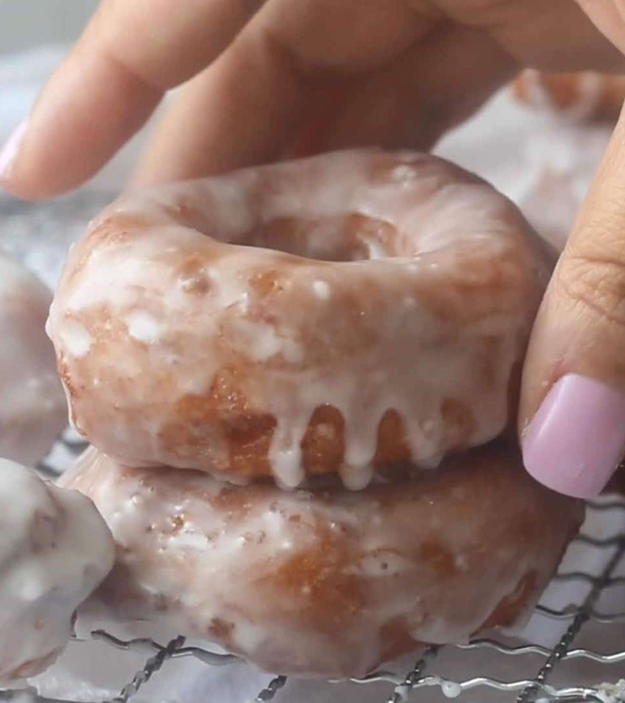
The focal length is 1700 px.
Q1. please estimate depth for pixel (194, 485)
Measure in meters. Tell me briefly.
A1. 0.283 metres from the camera.

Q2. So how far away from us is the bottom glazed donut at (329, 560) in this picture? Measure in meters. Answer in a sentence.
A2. The bottom glazed donut at (329, 560) sits about 0.272 metres away.

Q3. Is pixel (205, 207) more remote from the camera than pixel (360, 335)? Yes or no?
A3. yes

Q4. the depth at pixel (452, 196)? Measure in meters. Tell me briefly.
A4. 0.310 metres.

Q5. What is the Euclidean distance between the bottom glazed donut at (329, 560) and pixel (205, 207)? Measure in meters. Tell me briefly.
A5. 0.072 metres

